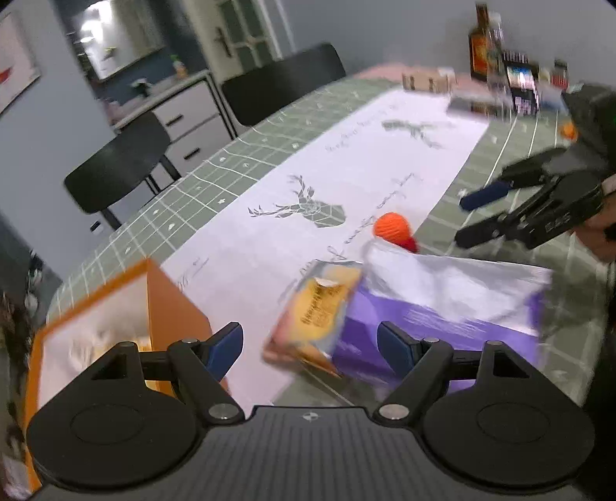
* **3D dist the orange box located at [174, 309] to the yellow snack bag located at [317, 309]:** 5.2 in
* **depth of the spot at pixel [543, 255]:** 10.1 in
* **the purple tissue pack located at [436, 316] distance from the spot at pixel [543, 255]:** 8.3 in
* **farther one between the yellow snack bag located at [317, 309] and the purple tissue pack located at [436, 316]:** The yellow snack bag
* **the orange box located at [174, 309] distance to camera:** 9.7 in
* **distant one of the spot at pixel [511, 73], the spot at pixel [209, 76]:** The spot at pixel [209, 76]
